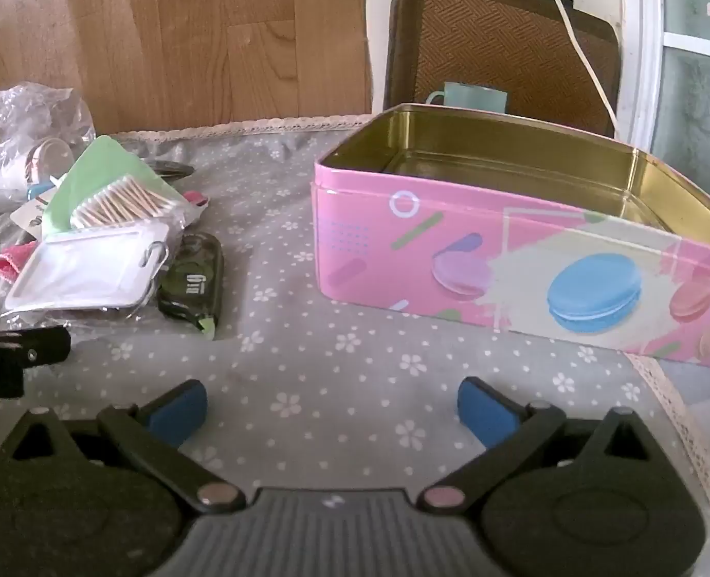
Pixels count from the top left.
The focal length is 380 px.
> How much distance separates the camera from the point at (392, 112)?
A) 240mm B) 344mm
B
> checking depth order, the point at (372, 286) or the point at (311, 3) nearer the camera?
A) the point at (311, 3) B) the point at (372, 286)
B
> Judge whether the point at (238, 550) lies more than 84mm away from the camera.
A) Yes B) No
B
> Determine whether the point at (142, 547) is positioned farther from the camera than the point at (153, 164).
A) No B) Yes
A
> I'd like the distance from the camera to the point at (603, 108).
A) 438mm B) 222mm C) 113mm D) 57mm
A
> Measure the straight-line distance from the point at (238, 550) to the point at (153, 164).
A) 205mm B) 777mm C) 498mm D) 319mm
C
